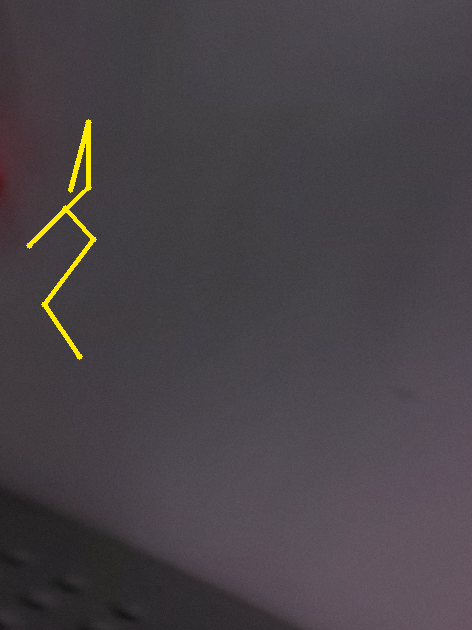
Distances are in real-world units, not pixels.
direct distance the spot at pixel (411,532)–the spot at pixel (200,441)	4.2 centimeters
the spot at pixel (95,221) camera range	22.4 centimeters
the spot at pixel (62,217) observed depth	22.7 centimeters
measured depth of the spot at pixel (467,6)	20.0 centimeters
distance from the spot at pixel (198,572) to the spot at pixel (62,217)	7.1 centimeters
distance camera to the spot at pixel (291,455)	21.2 centimeters
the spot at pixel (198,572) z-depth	21.8 centimeters
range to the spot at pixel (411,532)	20.5 centimeters
